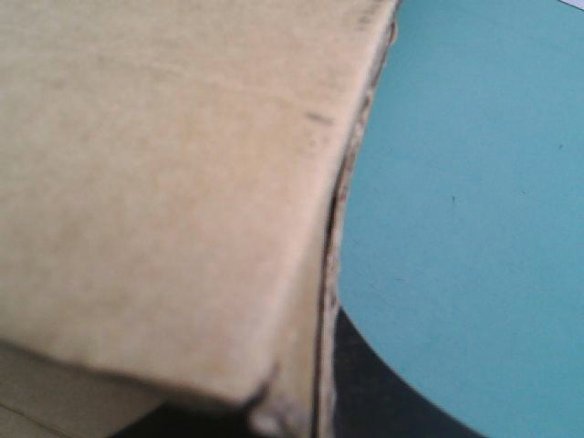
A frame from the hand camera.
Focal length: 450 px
Let me know the depth of the spot at (x=461, y=220). Answer: 28.4 centimetres
What's the distance to the spot at (x=534, y=190) from the camera position? Answer: 29.6 centimetres
Please tell me the depth of the spot at (x=529, y=108) as seen from the camera. Answer: 32.4 centimetres
what is distance of the spot at (x=422, y=165) to the camera Answer: 30.1 centimetres
What's the as-the-crow-flies distance from the spot at (x=532, y=283) to the spot at (x=573, y=203)? Answer: 6.6 centimetres
Estimate how far the spot at (x=461, y=220) lies from the spot at (x=554, y=305) in the physical scene. Answer: 6.9 centimetres
